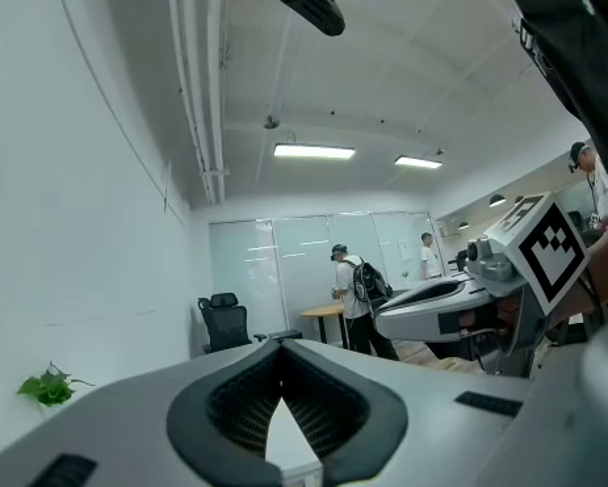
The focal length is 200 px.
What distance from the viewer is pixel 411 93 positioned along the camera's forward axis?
2.790 metres

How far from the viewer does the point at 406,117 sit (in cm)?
332.2

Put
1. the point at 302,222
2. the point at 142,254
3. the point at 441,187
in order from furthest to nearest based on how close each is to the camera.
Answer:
the point at 441,187, the point at 302,222, the point at 142,254

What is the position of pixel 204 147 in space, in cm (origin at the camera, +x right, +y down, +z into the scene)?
(-104.0, -104.6, 184.0)

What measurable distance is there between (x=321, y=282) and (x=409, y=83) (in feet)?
11.878

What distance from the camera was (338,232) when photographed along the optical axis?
370.8 centimetres

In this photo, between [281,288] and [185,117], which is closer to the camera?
[185,117]

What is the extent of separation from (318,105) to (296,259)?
252.9 cm

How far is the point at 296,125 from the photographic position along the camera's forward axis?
9.137 ft

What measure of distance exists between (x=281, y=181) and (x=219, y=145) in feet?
5.763

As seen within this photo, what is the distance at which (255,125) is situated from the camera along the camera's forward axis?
2568 mm

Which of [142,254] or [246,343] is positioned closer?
[142,254]

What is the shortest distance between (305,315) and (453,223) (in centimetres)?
515.5

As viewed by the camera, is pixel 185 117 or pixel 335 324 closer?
pixel 185 117

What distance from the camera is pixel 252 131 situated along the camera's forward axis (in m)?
2.750

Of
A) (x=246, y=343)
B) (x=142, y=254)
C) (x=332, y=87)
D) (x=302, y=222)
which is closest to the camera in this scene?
(x=142, y=254)

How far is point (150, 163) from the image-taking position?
129.1 centimetres

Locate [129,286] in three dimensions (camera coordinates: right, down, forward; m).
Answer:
(-1.010, 0.254, 0.879)

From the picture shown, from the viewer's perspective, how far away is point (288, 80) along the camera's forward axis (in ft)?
6.853

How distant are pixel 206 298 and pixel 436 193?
18.823ft

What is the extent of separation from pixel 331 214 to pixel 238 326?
2.584 metres

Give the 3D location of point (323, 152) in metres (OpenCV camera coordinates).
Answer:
(0.291, -1.248, 2.628)

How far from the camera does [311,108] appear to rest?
9.334 feet
